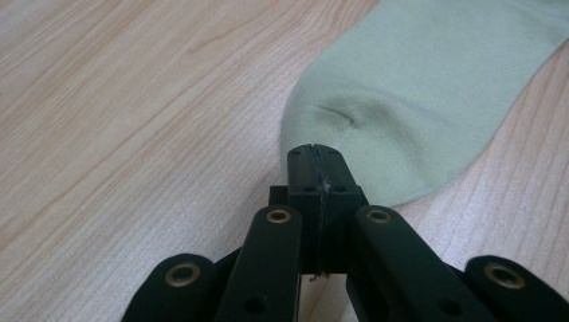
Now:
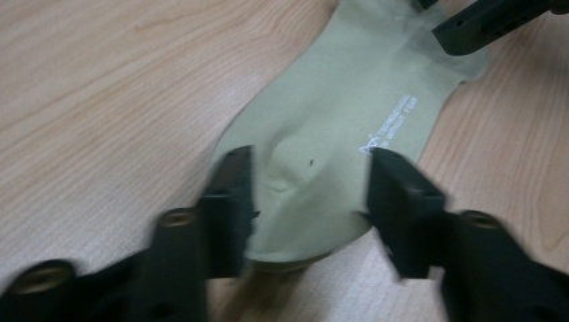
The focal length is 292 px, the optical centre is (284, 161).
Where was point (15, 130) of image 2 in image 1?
[93, 177]
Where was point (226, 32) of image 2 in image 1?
[282, 38]
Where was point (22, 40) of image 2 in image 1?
[88, 84]
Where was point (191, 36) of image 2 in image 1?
[245, 49]
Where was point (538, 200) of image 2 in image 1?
out of view
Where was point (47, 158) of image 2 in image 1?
[124, 204]
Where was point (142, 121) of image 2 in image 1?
[209, 152]
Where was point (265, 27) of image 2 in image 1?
[323, 24]
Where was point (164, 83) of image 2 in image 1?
[225, 107]
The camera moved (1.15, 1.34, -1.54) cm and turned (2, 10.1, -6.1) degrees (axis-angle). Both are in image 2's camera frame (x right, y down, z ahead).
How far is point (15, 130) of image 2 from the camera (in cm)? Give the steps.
Same point in image 1: (93, 177)
Lens distortion: small
With the camera's turn undone = (93, 177) rotated by (-2, -10.1, 6.1) degrees = (7, 164)
Shift in y = 164 − 130 = 34 px
Pixels from centre = 164 − 161 = 3 px
Depth = (focal length × move down − pixels from centre × move ahead) ÷ shift = (292 × 1.34 − 3 × (-1.54)) ÷ 34 = (391.28 − (-4.62)) ÷ 34 = 395.9 ÷ 34 = 11.6 cm
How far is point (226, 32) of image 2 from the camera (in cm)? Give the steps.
Same point in image 1: (282, 38)
Lens distortion: small
With the camera's turn undone = (282, 38) rotated by (-2, -10.1, 6.1) degrees = (243, 46)
Shift in x = 243 − 226 = 17 px
Pixels from centre = 243 − 284 = -41 px
Depth = (focal length × move right − pixels from centre × move ahead) ÷ shift = (292 × 1.15 − (-41) × (-1.54)) ÷ 17 = (335.8 − 63.14) ÷ 17 = 272.66 ÷ 17 = 16.0 cm
